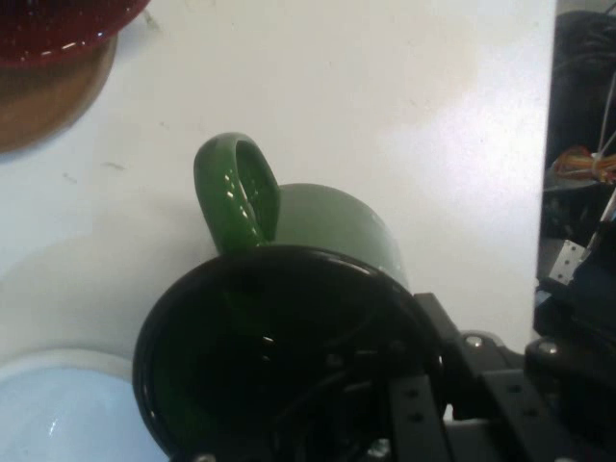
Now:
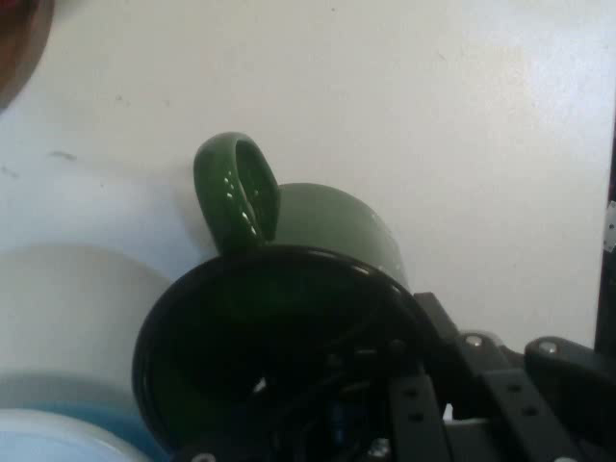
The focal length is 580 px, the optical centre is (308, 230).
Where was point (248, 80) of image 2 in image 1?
[264, 113]
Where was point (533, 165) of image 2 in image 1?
[482, 187]
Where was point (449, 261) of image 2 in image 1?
[416, 260]
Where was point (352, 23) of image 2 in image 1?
[345, 74]
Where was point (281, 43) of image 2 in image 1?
[290, 87]
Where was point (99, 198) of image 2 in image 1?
[140, 201]
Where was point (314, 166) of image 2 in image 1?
[312, 181]
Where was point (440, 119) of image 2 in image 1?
[411, 149]
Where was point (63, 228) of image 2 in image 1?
[108, 224]
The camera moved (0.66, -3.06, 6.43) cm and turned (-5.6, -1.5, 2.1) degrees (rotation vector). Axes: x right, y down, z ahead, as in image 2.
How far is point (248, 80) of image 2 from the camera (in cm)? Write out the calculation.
Match in image 1: (264, 113)
Lens distortion: small
With the camera's turn undone = (264, 113) rotated by (5.6, 1.5, -2.1) degrees = (273, 54)
Disparity in y = 54 − 80 = -26 px
Pixels from centre = 54 − 230 = -176 px
Depth = (focal length × move down − pixels from centre × move ahead) / disparity = (580 × (-3.06) − (-176) × 6.43) / (-26) = (-1774.8 − (-1131.68)) / (-26) = -643.12 / (-26) = 24.7 cm
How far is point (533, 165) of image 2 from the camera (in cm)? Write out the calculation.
Match in image 1: (482, 187)
Lens distortion: small
With the camera's turn undone = (482, 187) rotated by (5.6, 1.5, -2.1) degrees = (498, 122)
Disparity in y = 122 − 165 = -43 px
Pixels from centre = 122 − 230 = -108 px
Depth = (focal length × move down − pixels from centre × move ahead) / disparity = (580 × (-3.06) − (-108) × 6.43) / (-43) = (-1774.8 − (-694.44)) / (-43) = -1080.36 / (-43) = 25.1 cm
